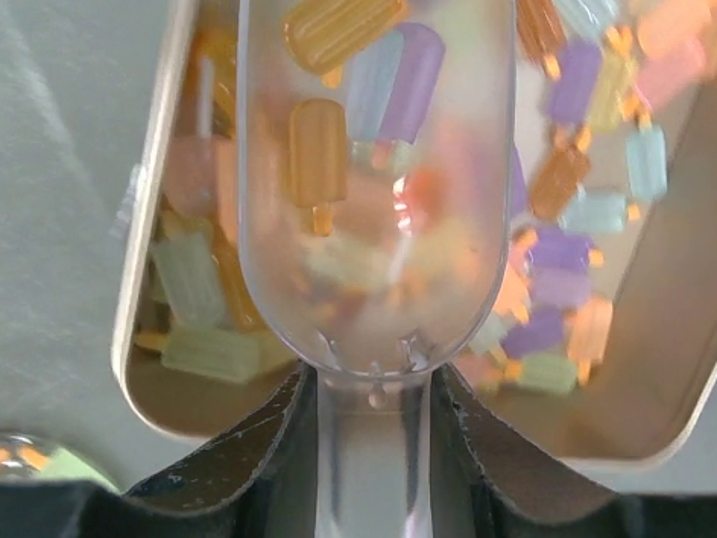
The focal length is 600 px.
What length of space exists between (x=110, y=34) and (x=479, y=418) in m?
0.141

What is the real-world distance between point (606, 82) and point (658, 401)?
0.384ft

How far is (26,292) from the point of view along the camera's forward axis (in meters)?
0.180

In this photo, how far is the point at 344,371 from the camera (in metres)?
0.134

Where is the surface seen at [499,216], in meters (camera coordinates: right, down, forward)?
(0.035, -0.013, 0.147)

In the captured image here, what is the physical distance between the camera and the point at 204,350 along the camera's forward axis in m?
0.197

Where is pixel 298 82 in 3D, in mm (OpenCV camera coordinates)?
(-14, -44, 143)

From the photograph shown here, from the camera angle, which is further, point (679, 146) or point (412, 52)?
point (679, 146)

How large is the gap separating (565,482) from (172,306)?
0.479 feet

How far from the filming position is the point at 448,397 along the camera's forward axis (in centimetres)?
11.2

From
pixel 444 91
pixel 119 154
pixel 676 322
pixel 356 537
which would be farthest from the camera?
pixel 676 322

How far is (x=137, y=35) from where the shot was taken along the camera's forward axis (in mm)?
167

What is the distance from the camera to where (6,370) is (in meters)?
0.185

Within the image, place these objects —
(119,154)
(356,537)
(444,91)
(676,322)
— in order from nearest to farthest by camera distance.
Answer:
(356,537) < (444,91) < (119,154) < (676,322)

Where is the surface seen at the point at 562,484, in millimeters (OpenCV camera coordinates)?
(26, 28, 74)

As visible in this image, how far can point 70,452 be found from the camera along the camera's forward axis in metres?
0.197

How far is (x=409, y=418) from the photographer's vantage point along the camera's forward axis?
133 millimetres

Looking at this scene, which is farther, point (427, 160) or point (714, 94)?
point (714, 94)

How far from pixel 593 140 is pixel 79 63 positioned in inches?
6.63

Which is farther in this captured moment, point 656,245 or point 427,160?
point 656,245

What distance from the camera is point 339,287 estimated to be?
14.2 centimetres

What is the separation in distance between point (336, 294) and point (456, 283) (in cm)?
2.9

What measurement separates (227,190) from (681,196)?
0.169 m
